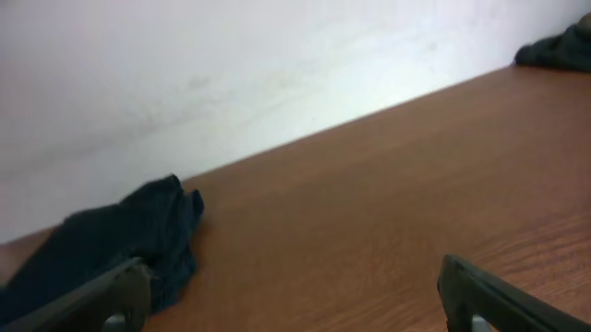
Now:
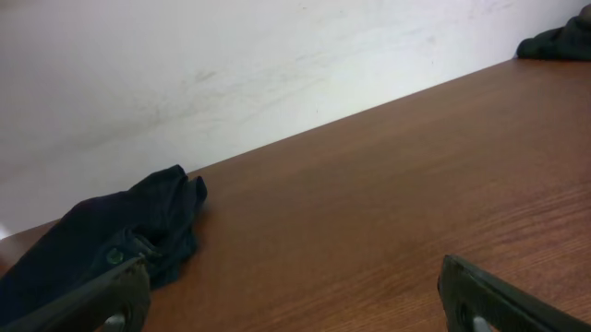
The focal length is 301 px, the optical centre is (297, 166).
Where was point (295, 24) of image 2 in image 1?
[294, 29]
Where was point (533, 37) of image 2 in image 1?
[532, 44]
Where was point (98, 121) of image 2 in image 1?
[88, 129]
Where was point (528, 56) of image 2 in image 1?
[526, 63]
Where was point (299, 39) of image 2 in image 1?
[298, 44]
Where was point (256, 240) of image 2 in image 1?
[257, 260]
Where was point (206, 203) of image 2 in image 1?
[203, 217]
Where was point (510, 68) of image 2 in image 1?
[508, 76]
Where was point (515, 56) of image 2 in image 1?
[514, 62]
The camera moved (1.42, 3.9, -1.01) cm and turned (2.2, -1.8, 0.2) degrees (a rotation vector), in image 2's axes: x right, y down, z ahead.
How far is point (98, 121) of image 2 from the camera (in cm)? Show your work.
Same point in image 1: (88, 129)
Lens distortion: small
Corrected for the turn = (88, 129) rotated by (-2.2, 1.8, -0.2) degrees = (102, 142)
Disparity in y = 142 - 121 = 21 px
Pixels from centre = 142 - 166 = -24 px
Depth = (focal length × move down - pixels from centre × move ahead) / disparity = (301 × 3.9 - (-24) × (-1.01)) / 21 = (1173.9 - 24.24) / 21 = 1149.66 / 21 = 54.7 cm
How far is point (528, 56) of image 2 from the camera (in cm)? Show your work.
Same point in image 1: (526, 63)
Lens distortion: small
Corrected for the turn = (526, 63) rotated by (-2.2, 1.8, -0.2) degrees = (538, 73)
Disparity in y = 73 - 56 = 17 px
Pixels from centre = 73 - 166 = -93 px
Depth = (focal length × move down - pixels from centre × move ahead) / disparity = (301 × 3.9 - (-93) × (-1.01)) / 17 = (1173.9 - 93.93) / 17 = 1079.97 / 17 = 63.5 cm
